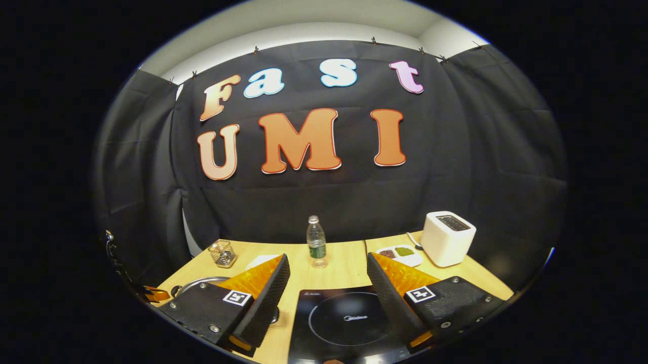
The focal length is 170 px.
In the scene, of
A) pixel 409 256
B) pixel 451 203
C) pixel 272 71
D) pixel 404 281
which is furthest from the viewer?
pixel 451 203

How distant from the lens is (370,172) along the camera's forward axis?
68.3 centimetres

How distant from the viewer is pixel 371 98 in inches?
24.84

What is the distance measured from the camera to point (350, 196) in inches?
27.65

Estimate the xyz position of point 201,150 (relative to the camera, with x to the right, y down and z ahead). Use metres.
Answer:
(-0.682, -0.225, 0.675)

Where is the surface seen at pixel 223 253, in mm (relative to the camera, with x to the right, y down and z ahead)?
(-414, 308, 506)

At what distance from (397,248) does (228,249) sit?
70.8 cm

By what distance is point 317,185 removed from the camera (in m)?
0.70

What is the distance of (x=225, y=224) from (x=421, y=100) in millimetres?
1302

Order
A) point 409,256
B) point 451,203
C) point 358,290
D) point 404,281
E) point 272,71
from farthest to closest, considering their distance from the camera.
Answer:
point 451,203
point 272,71
point 409,256
point 358,290
point 404,281

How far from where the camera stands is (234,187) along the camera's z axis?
2.330ft

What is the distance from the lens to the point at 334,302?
31.0 cm

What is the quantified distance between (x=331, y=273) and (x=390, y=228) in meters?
0.40

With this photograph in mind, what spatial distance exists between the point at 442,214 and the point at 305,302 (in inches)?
22.08

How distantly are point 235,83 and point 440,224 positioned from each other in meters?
1.21

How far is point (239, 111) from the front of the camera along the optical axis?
650mm

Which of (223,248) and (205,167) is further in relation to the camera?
(205,167)

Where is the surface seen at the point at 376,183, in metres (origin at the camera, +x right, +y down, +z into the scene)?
(0.230, -0.015, 0.689)

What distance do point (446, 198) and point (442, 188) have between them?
7.1cm

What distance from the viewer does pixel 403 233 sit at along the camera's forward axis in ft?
2.37

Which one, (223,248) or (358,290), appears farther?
(223,248)

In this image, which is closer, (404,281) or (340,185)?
(404,281)

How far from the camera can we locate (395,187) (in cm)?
68.8
